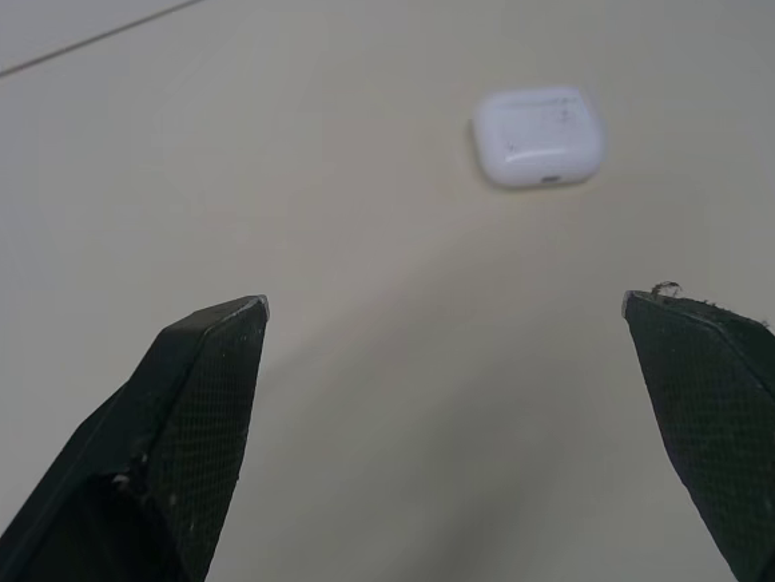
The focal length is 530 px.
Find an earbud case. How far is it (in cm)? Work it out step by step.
Position in the image: (539, 137)
Opposite edges: (475, 144), (601, 130)
Apparent size = √((601 − 475)² + (144 − 130)²) = 127 px
Physical size ≈ 4.8 cm
Distance from the camera = focal length × physical size ÷ apparent size = 530 × 4.8 ÷ 127 = 20.0 cm
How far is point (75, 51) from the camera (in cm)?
23.6
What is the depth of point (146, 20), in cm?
25.0
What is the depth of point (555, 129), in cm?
19.5
